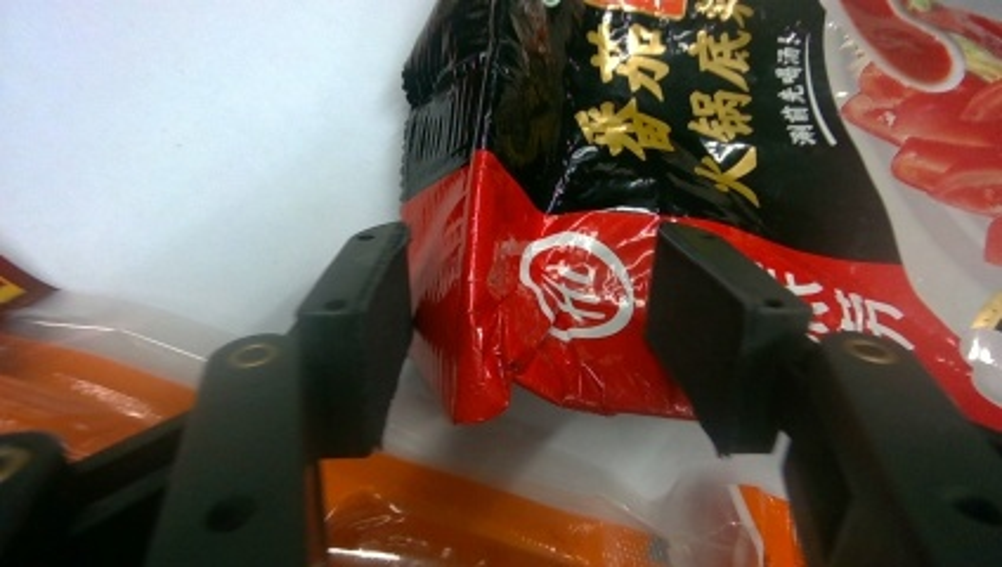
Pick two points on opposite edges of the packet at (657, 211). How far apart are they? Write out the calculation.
Real size ≈ 11.3 cm
Edge pixels: (402, 209), (887, 213)
Apparent size = sqrt((887 - 402)^2 + (213 - 209)^2) = 485 px
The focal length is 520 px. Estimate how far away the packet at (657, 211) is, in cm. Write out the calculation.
Depth = focal length * real size / apparent size = 520 * 11.3 / 485 = 12.1 cm
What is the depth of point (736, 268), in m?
0.08
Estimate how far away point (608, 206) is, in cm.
11.6
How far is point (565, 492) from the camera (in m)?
0.11
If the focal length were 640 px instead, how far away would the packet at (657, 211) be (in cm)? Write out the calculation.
Depth = focal length * real size / apparent size = 640 * 11.3 / 485 = 14.9 cm
